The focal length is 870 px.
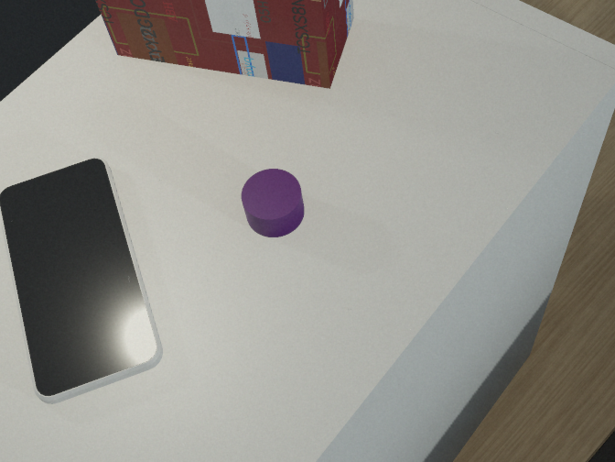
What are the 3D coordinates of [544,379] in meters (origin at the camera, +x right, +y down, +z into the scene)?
(0.252, 0.159, 0.932)

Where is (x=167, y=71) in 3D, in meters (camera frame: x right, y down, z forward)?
(-0.092, -0.106, 0.574)

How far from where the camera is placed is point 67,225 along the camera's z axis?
0.509 metres

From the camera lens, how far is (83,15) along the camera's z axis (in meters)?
2.227

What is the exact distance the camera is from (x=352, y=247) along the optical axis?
494 mm

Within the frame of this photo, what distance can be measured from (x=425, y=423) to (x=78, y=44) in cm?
36.3

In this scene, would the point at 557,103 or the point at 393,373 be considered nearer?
the point at 393,373

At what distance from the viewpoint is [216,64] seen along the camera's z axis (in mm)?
564

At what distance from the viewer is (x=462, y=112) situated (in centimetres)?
53.6

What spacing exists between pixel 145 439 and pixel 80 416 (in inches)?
1.50

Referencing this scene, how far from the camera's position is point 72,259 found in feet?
1.630

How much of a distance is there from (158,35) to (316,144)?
0.125m

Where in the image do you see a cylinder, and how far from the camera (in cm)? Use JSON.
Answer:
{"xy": [273, 203], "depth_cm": 49.0}

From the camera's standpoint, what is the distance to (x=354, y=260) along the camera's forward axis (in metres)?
0.490

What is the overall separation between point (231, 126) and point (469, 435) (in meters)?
0.489

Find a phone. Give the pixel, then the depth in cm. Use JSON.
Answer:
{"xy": [77, 281], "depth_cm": 48.9}

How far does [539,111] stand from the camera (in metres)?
0.531
